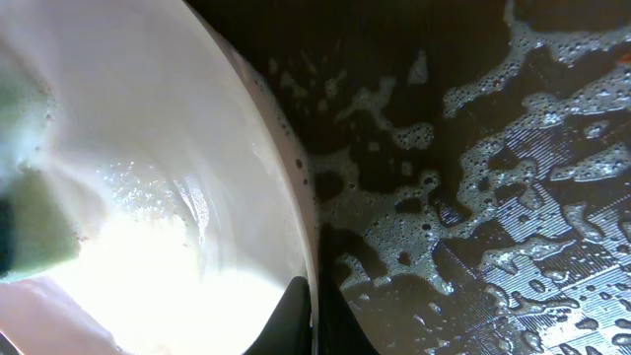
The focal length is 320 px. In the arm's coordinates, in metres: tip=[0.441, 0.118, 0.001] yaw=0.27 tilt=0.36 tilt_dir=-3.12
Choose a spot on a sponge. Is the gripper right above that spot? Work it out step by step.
Sponge: at (35, 232)
Spot straight below the gripper: (315, 287)
Gap right in the picture ~ -0.125 m
Gap up in the picture ~ -0.003 m
Picture right, in the arm's axes = (cos(yaw), sin(yaw)) = (cos(0.27), sin(0.27)) = (0.964, 0.267)
Picture up, in the arm's axes = (-sin(yaw), cos(yaw)) = (-0.267, 0.964)
Move = gap right * picture right + gap up * picture up = -0.125 * (0.964, 0.267) + (-0.003) * (-0.267, 0.964) = (-0.120, -0.036) m
Goal = tip + move = (0.441, 0.118) + (-0.120, -0.036) = (0.321, 0.082) m
Distance to move = sqrt((-0.120)**2 + (-0.036)**2) = 0.125 m
Lined up (within 0.02 m)? 0.125 >= 0.02, so no
